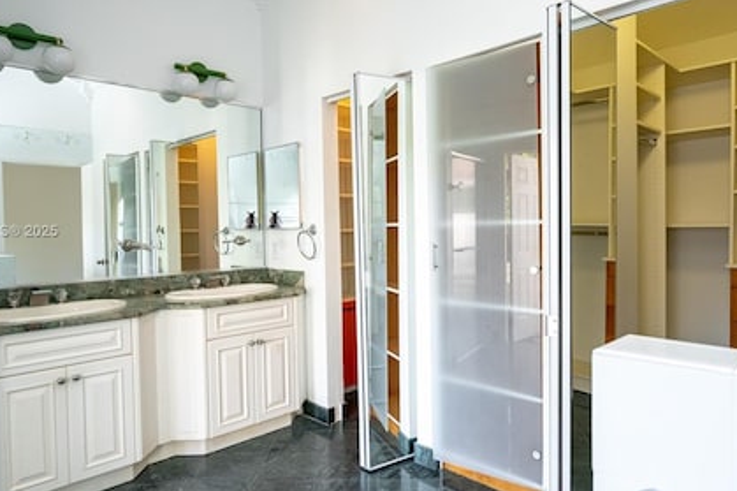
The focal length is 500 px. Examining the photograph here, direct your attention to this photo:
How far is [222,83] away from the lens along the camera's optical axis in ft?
11.4

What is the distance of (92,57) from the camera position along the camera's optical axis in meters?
3.03

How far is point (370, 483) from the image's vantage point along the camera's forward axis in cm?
256

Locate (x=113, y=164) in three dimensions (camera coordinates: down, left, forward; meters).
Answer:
(-0.49, 1.52, 3.07)

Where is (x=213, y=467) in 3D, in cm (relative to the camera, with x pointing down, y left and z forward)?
(121, 84, 283)

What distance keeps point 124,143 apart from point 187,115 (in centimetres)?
48

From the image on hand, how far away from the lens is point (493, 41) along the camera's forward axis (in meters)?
2.26

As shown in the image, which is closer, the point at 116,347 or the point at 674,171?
the point at 116,347

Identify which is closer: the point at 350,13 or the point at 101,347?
the point at 101,347

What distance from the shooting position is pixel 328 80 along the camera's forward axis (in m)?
3.20

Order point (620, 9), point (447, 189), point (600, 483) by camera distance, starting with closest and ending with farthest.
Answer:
1. point (600, 483)
2. point (620, 9)
3. point (447, 189)

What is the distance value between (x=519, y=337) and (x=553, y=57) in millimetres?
1201

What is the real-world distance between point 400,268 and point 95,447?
1732mm

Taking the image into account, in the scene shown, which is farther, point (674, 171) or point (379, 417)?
point (674, 171)

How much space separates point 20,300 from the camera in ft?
8.94

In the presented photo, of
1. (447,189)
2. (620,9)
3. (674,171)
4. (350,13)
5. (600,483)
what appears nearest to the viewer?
(600,483)

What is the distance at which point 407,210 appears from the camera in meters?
2.67

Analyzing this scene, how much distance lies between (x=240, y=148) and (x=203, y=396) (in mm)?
1727

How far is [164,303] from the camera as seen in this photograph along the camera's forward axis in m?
2.90

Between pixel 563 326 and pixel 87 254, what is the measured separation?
267 centimetres

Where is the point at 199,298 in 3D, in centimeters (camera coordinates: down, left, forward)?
(31, 100, 305)

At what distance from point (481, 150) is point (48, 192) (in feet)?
7.71

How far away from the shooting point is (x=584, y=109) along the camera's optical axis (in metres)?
3.52
